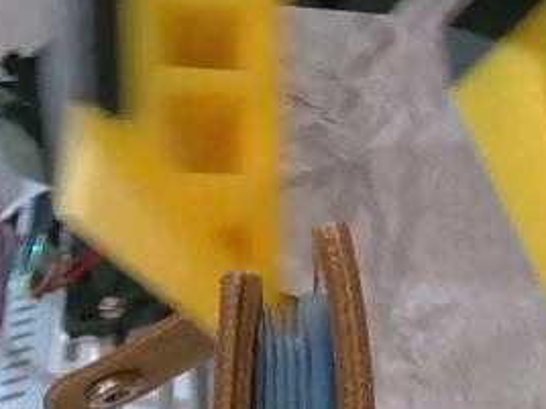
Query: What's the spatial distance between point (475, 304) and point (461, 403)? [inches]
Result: around 2.3 inches
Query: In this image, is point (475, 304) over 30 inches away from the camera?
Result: no
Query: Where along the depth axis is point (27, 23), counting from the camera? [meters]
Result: around 0.408 meters
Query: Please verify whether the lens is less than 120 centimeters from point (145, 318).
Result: yes
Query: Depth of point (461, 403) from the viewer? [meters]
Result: around 0.379 meters
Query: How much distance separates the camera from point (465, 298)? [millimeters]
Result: around 419 millimeters
